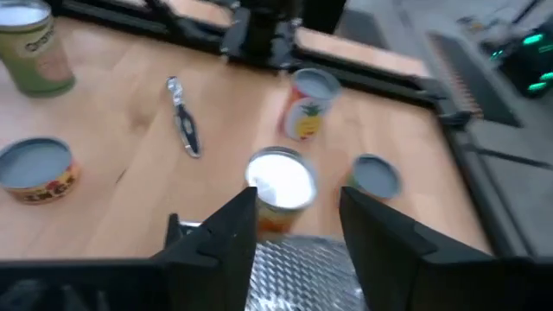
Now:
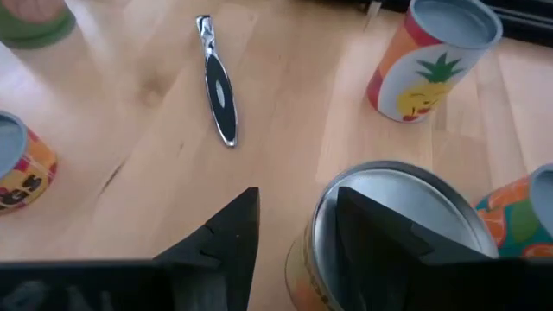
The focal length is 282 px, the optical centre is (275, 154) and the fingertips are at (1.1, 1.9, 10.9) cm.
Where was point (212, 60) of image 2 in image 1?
[181, 106]
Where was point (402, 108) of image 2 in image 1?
[298, 132]
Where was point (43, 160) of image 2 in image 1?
[75, 167]
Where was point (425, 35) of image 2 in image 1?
[300, 92]
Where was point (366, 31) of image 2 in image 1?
[279, 87]
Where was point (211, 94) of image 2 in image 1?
[181, 126]
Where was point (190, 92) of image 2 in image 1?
[165, 124]
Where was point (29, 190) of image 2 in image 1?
[68, 185]
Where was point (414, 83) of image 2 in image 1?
[301, 117]
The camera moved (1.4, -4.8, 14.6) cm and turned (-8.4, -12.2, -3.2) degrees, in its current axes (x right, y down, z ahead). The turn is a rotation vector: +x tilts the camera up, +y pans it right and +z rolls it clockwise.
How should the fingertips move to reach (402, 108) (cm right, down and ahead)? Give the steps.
Same point in image 1: (298, 132)
Lens distortion: small
With the camera's turn undone = (298, 132) rotated by (8.4, 12.2, 3.2) degrees = (364, 91)
Disparity in x = 364 - 402 = -38 px
Pixels from centre = 364 - 275 = 89 px
Depth = (focal length * move right - pixels from centre * move ahead) / disparity = (282 * 1.4 - 89 * 14.6) / (-38) = (394.8 - 1299.4) / (-38) = -904.6 / (-38) = 23.8 cm
Right of the camera = (x - centre x) * depth / focal length = (402 - 275) * 23.8 / 282 = 10.7 cm
Down from the camera = (y - centre y) * depth / focal length = (108 - 154) * 23.8 / 282 = -3.9 cm
From the fingertips = (right, down, depth) - fingertips = (10.7, -3.9, 23.8) - (1.1, 1.9, 10.9) = (9.6, -5.8, 12.9) cm
Would closing now pinch that exact spot? no
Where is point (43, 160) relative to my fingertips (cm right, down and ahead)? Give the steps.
Same point in image 1: (75, 167)
Lens distortion: small
With the camera's turn undone = (75, 167) rotated by (8.4, 12.2, 3.2) degrees = (154, 118)
Disparity in x = 154 - 43 = 111 px
Pixels from centre = 154 - 275 = -121 px
Depth = (focal length * move right - pixels from centre * move ahead) / disparity = (282 * 1.4 - (-121) * 14.6) / 111 = (394.8 - (-1766.6)) / 111 = 2161.4 / 111 = 19.5 cm
Right of the camera ≈ -16.3 cm
Down from the camera ≈ 0.4 cm
From the fingertips = (right, down, depth) - fingertips = (-16.3, 0.4, 19.5) - (1.1, 1.9, 10.9) = (-17.4, -1.5, 8.6) cm
Would closing now pinch that exact spot? no
